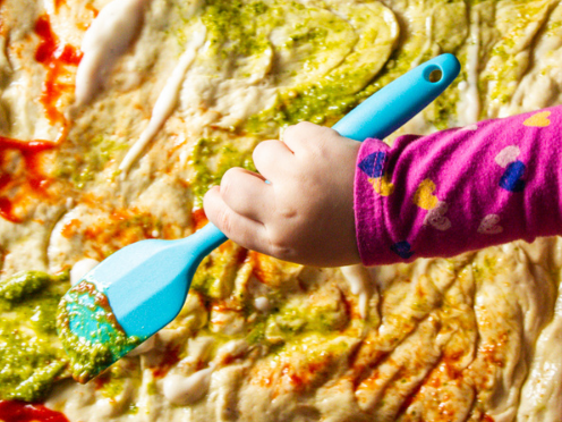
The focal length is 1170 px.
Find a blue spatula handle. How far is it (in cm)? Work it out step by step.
Position in the image: (379, 115)
Edges: (197, 244), (456, 60)
Apparent size = √((456 - 197)² + (244 - 60)²) = 318 px
True size ≈ 13.5 cm
Distance = focal length × true size / apparent size = 1170 × 13.5 / 318 = 49.7 cm
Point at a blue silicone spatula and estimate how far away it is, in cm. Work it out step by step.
Position in the image: (172, 264)
Edges: (67, 346), (454, 57)
Apparent size = √((454 - 67)² + (346 - 57)²) = 483 px
True size ≈ 21.5 cm
Distance = focal length × true size / apparent size = 1170 × 21.5 / 483 = 52.1 cm
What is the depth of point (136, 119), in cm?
57.0
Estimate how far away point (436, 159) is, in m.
0.47
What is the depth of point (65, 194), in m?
0.56
